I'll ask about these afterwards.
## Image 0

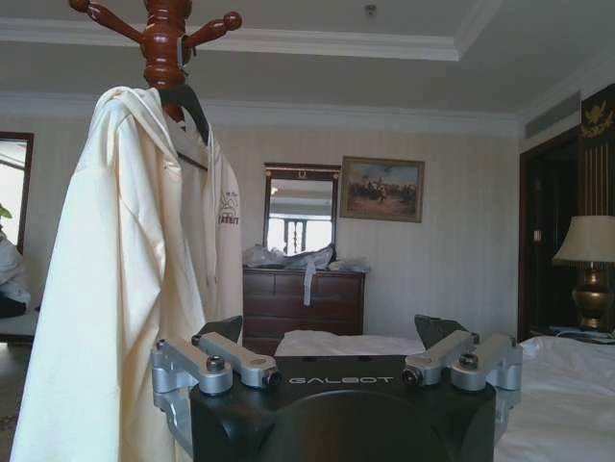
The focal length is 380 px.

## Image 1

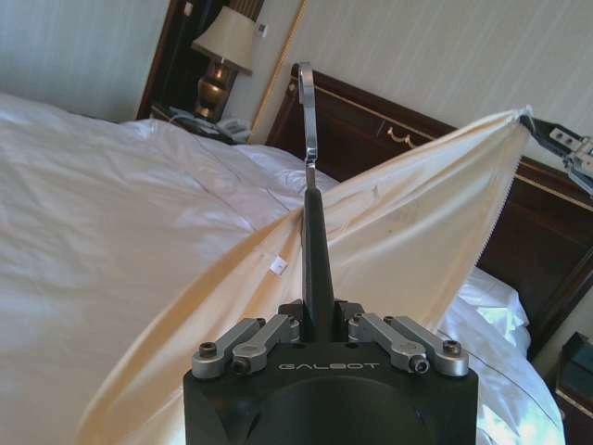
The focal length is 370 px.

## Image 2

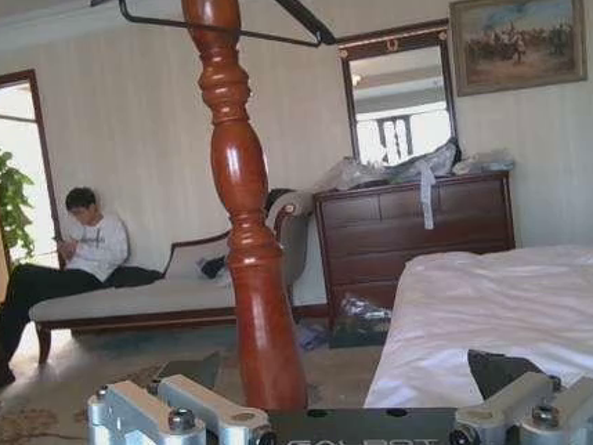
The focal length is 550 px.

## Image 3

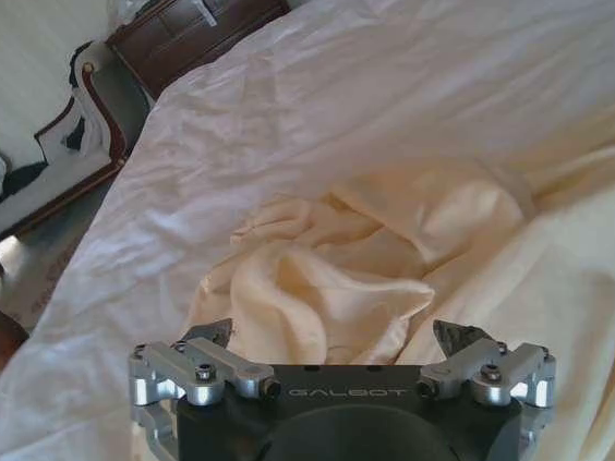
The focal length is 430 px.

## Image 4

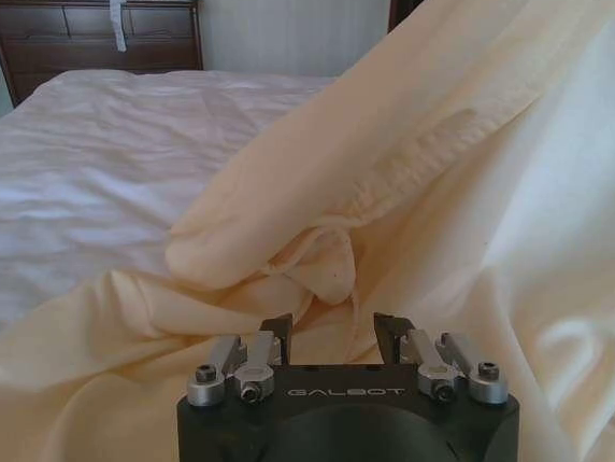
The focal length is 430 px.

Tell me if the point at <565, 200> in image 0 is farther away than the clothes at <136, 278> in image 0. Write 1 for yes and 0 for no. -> 1
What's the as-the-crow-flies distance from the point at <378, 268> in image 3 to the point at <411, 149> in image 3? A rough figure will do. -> About 0.2 meters
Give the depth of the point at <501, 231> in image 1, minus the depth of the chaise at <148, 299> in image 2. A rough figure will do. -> -1.8 meters
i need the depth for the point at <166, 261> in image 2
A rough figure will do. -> About 4.2 meters
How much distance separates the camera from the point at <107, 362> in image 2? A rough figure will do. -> About 3.4 meters
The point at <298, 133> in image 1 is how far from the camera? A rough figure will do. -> About 2.3 meters
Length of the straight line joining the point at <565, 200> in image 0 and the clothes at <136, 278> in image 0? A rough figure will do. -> About 4.0 meters
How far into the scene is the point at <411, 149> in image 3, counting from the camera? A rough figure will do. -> About 0.5 meters
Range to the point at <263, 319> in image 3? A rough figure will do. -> About 0.3 meters
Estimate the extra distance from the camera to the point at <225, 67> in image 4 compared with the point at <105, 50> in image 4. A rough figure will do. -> About 0.7 meters
